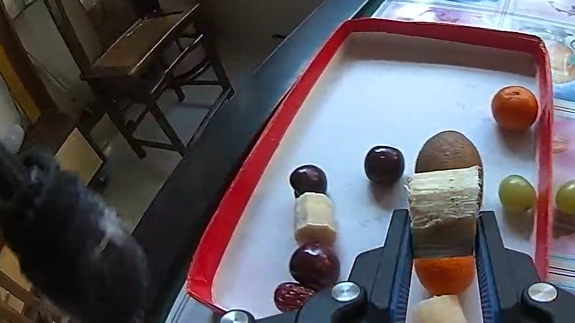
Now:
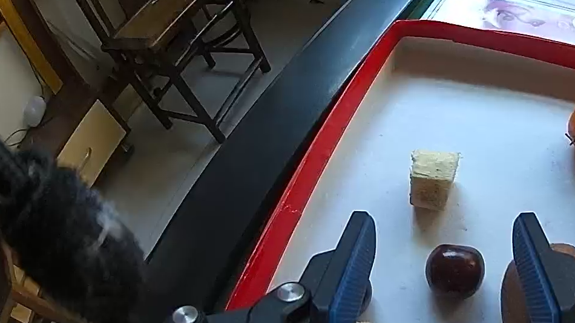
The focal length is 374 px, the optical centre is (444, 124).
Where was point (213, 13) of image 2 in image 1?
[185, 45]
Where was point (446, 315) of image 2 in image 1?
[379, 199]
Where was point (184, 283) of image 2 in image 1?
[186, 205]
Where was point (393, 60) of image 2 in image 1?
[340, 52]
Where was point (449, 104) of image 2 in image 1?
[384, 74]
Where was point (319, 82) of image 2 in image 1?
[290, 67]
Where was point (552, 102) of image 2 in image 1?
[463, 69]
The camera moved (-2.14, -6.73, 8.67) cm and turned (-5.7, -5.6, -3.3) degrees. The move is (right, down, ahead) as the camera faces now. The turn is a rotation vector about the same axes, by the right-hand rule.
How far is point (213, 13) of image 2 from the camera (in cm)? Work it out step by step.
Match in image 1: (185, 45)
Lens distortion: too large to triangulate
Depth by eye ≈ 104.9 cm
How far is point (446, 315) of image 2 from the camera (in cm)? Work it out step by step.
Match in image 1: (379, 199)
Lens distortion: too large to triangulate
Depth by eye ≈ 16.1 cm
